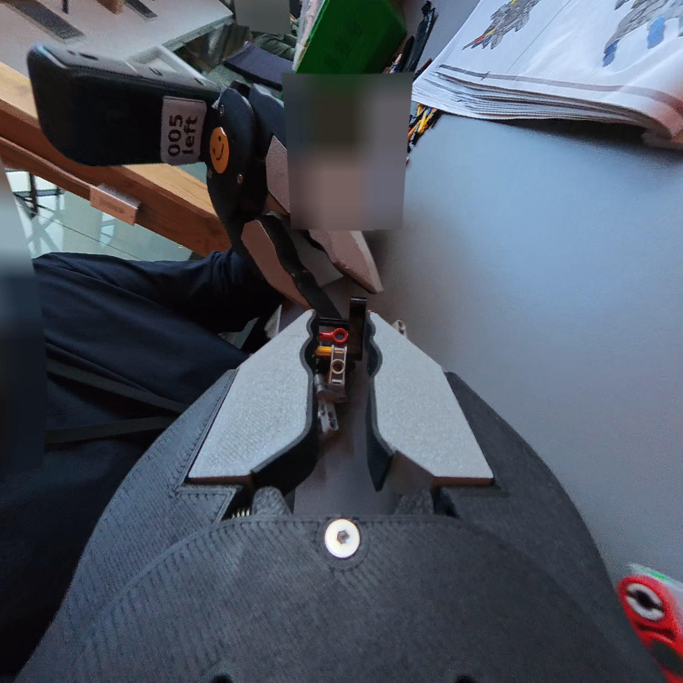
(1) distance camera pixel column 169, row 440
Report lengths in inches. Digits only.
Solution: 3
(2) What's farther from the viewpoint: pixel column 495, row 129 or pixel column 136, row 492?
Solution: pixel column 495, row 129
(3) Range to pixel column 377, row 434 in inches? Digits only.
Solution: 3
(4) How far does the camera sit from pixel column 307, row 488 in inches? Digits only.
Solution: 8
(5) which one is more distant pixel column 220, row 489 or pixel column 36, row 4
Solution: pixel column 36, row 4
